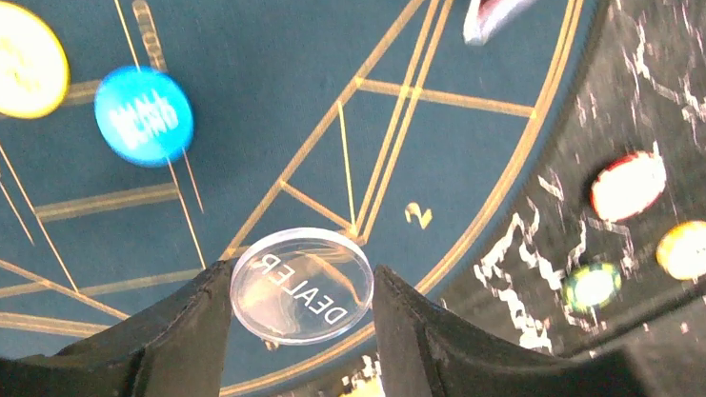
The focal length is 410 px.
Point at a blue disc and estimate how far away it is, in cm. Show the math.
Position in the image: (142, 110)
Opposite edges: (143, 67), (143, 166)
Size in pixels = 166 - 67 = 99 px
Actual size: about 5.2 cm
Depth = focal length * actual size / size in pixels = 410 * 5.2 / 99 = 21.5 cm
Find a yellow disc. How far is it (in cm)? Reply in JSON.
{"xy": [10, 61], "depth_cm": 20.0}
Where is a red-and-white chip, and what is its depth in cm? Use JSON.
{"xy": [631, 184], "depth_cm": 26.4}
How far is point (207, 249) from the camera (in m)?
0.268
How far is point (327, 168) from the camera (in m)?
0.248
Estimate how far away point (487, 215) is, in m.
0.272
